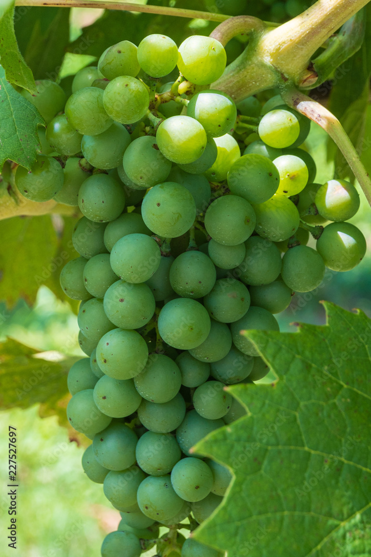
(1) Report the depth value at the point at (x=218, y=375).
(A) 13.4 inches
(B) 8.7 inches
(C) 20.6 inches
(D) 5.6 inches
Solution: (B)
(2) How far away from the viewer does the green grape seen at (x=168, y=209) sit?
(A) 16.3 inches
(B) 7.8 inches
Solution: (B)
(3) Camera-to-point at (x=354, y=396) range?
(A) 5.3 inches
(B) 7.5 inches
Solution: (B)
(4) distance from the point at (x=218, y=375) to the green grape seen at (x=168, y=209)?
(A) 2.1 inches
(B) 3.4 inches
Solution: (A)
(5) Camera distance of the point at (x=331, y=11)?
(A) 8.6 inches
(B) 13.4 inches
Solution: (A)
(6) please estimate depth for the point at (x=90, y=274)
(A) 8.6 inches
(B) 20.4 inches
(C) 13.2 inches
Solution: (A)
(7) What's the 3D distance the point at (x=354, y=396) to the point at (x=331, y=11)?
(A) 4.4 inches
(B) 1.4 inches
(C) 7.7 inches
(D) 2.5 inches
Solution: (A)
